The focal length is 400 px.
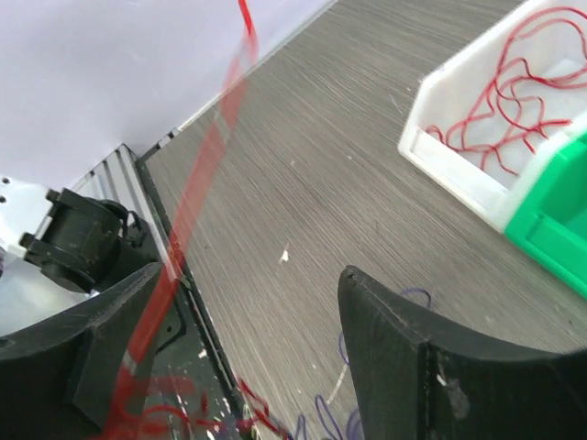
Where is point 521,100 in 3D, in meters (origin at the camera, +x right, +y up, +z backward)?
(0.202, 0.107, -0.373)

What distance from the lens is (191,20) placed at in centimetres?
61.1

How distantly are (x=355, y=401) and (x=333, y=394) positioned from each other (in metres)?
0.02

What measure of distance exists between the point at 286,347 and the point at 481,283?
0.17 metres

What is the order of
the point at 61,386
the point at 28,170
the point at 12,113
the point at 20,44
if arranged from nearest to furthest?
the point at 61,386, the point at 20,44, the point at 12,113, the point at 28,170

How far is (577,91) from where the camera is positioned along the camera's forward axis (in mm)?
355

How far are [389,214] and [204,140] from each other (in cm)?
31.3

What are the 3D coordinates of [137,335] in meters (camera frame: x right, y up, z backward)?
(-0.046, -0.034, -0.113)

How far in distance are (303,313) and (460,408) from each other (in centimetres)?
30.2

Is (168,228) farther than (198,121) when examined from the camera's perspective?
No

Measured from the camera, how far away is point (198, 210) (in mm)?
497

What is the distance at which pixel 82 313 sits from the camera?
0.09 m

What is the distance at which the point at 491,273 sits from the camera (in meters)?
0.31

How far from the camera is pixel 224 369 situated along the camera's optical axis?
36.2cm

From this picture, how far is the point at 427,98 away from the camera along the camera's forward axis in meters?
0.34

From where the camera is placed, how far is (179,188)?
0.54m

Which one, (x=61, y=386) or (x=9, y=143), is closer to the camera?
(x=61, y=386)
